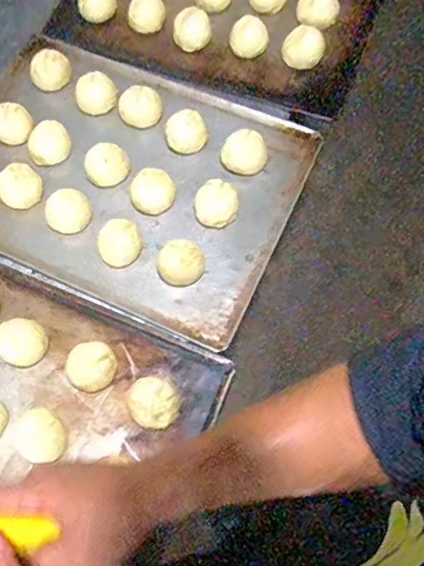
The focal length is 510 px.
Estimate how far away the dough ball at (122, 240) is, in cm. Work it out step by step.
Edge pixels: (119, 218), (119, 269)
Actual span ≈ 6.1 cm
Apparent span = 269 − 218 = 51 px
Depth = focal length × actual span / apparent span = 510 × 6.1 / 51 = 61.0 cm
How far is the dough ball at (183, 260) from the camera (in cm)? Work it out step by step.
Edge pixels: (156, 263), (205, 263)
Actual span ≈ 5.8 cm
Apparent span = 205 − 156 = 49 px
Depth = focal length × actual span / apparent span = 510 × 5.8 / 49 = 60.4 cm
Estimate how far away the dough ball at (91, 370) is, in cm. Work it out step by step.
Edge pixels: (65, 367), (118, 367)
Actual span ≈ 5.9 cm
Apparent span = 118 − 65 = 53 px
Depth = focal length × actual span / apparent span = 510 × 5.9 / 53 = 56.8 cm
